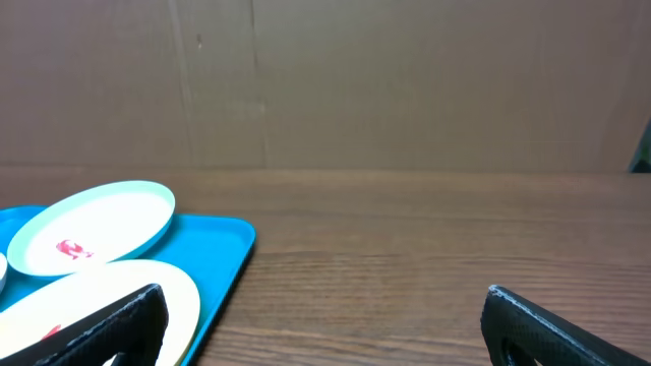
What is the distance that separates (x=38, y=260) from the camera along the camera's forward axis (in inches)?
15.05

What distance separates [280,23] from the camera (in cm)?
54.6

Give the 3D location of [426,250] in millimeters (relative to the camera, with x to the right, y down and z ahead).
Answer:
(128, 85, 404)

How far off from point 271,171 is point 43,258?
357 mm

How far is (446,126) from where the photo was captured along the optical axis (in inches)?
23.16

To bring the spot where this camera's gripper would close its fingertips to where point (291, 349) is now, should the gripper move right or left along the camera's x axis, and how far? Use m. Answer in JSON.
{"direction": "left", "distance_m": 0.027}

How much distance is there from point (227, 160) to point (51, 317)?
39.3 cm

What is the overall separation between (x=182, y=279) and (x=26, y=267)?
0.189m

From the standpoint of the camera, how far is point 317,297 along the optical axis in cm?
33.9

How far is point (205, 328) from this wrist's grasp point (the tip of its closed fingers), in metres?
0.242

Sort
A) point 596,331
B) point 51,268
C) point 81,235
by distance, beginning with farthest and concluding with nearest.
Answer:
point 81,235 > point 51,268 > point 596,331

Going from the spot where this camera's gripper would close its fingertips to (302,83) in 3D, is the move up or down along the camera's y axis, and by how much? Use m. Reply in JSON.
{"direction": "up", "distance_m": 0.208}

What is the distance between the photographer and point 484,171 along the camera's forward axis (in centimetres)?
60.8

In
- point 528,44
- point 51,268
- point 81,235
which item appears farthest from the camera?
point 528,44

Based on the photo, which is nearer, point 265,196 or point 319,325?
point 319,325

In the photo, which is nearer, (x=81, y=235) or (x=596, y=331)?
(x=596, y=331)

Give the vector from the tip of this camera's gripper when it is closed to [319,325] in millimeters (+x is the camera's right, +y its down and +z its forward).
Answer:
(-2, 100, 212)

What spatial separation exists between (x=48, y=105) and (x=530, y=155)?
92.7 centimetres

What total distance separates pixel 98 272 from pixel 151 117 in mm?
376

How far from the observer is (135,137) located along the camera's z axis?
0.657m

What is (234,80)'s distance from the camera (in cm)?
59.2

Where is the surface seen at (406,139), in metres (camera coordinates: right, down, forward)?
(0.153, -0.077, 0.605)

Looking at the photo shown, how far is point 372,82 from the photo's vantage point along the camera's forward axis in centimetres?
57.0

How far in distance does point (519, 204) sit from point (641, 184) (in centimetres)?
24.0

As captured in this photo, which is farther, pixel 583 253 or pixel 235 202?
pixel 235 202

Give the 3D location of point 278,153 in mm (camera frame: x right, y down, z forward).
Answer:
(-86, -55, 640)

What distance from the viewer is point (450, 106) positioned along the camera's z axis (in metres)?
0.572
